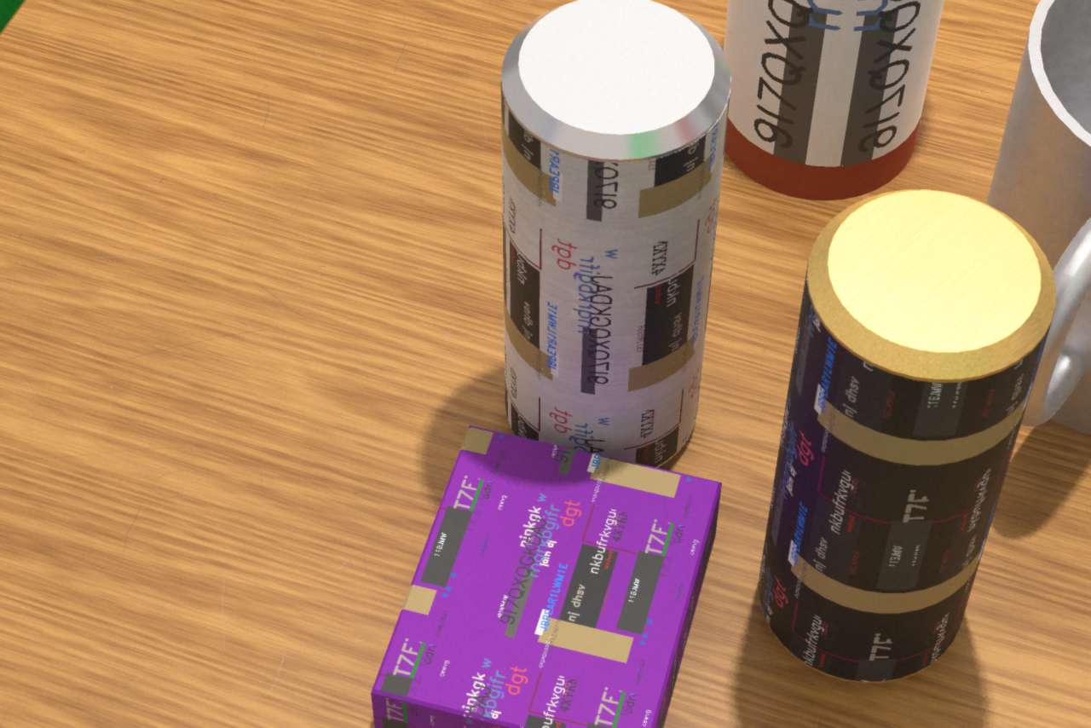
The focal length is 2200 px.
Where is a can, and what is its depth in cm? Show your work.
Position in the image: (899, 428)
Opposite edges: (786, 402), (1007, 469)
Apparent size = sqrt((1007 - 786)^2 + (469 - 402)^2) = 231 px
Physical size ≈ 5.2 cm
Depth = focal length * physical size / apparent size = 2200 * 5.2 / 231 = 49.5 cm
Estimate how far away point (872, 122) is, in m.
0.64
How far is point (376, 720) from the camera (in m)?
0.54
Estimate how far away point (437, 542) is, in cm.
55.2
